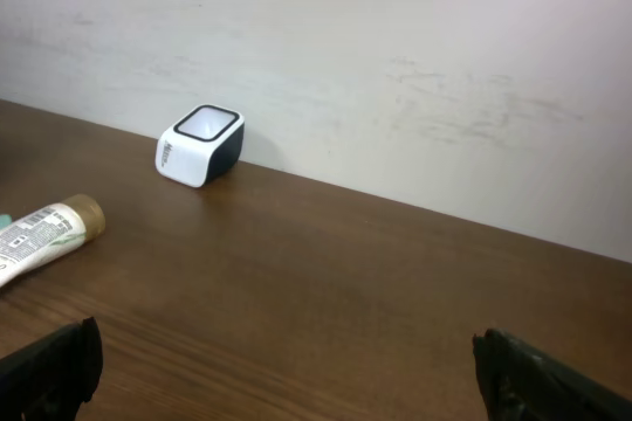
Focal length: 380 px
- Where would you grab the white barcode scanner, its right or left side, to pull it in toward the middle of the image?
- right
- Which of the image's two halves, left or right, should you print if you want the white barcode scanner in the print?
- left
